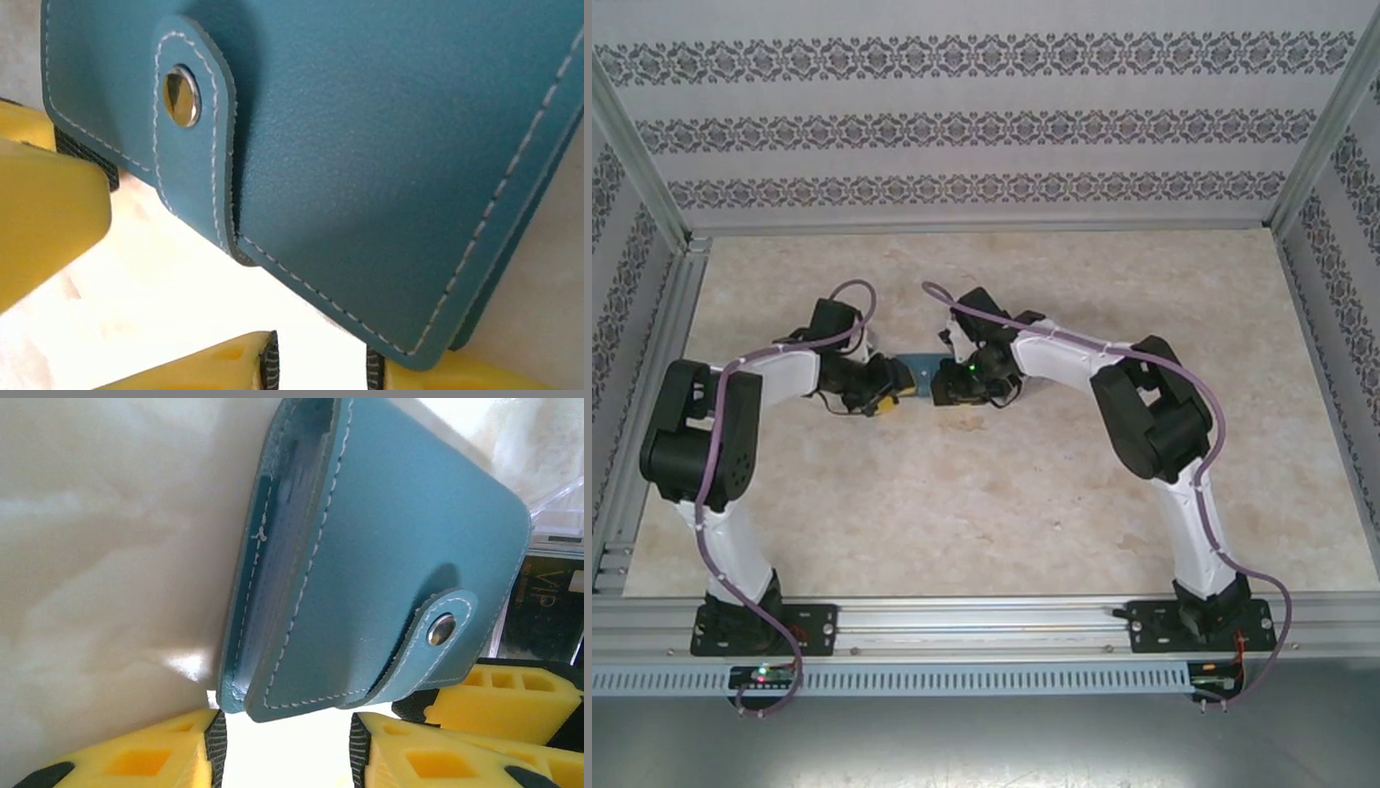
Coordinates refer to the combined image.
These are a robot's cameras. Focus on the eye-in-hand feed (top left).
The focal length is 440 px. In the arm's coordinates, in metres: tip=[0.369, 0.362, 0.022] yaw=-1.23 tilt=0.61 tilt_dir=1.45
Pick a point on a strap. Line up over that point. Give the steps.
Strap: at (192, 125)
Spot straight below the gripper: (342, 335)
Offset right in the image ≈ -0.012 m
Offset up in the image ≈ 0.049 m
Image right, in the arm's axes = (cos(yaw), sin(yaw)) = (cos(-1.23), sin(-1.23)) = (0.334, -0.942)
Image up, in the arm's axes = (-sin(yaw), cos(yaw)) = (0.942, 0.334)
Move = offset right * image right + offset up * image up = -0.012 * (0.334, -0.942) + 0.049 * (0.942, 0.334) = (0.042, 0.028) m
New position = tip + move = (0.369, 0.362) + (0.042, 0.028) = (0.411, 0.390) m
Length of the move = sqrt(0.042^2 + 0.028^2) = 0.050 m
Already lined up (within 0.02 m)? 0.050 >= 0.02, so no
